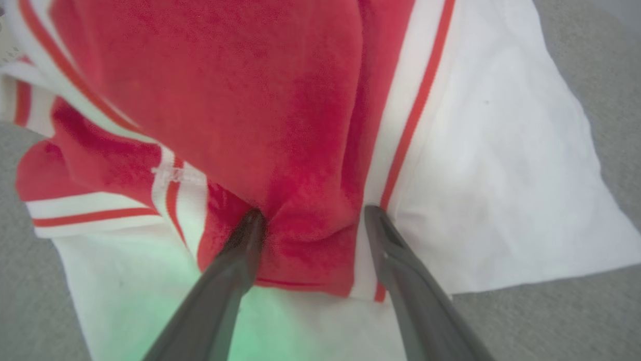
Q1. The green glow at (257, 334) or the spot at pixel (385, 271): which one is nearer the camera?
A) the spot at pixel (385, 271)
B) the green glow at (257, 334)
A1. A

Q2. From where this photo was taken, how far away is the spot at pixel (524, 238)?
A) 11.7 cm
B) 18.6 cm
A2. A

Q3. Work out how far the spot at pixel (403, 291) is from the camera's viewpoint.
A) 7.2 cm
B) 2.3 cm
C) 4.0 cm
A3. A

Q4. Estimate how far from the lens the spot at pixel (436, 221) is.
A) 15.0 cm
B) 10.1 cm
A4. B

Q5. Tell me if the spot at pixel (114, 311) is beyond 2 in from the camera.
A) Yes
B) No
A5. A

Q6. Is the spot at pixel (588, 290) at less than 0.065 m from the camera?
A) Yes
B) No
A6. B

